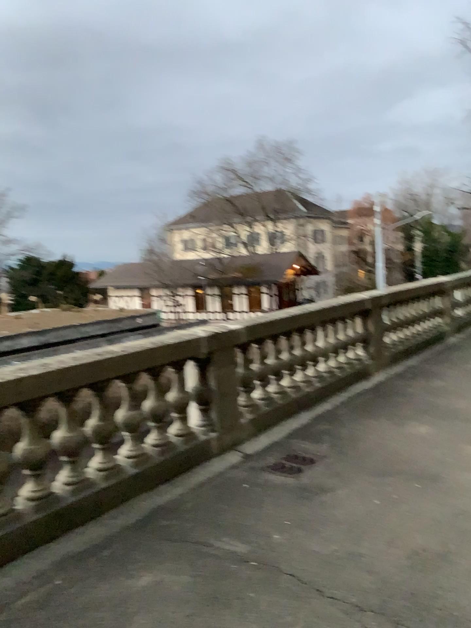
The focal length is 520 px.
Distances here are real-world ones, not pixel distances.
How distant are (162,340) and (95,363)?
2.11 feet

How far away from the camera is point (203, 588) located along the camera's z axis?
260 centimetres

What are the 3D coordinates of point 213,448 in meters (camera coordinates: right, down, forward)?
(-0.18, 1.20, 4.41)

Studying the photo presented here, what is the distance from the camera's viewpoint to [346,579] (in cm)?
256

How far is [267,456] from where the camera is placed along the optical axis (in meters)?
4.46

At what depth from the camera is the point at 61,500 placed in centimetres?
330

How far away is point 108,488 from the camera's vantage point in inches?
139

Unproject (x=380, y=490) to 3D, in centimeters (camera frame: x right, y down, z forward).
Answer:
(99, 125, 353)

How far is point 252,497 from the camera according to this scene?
3623 mm

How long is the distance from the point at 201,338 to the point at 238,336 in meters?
0.46

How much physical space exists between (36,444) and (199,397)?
4.84 ft

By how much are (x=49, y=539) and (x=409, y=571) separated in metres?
2.10

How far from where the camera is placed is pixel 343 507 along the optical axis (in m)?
3.32

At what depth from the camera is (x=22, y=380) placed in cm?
304

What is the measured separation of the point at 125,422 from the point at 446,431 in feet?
9.23

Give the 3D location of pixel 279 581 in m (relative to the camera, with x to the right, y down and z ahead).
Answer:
(0.23, 1.37, 2.59)

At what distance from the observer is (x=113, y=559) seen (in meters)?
2.96
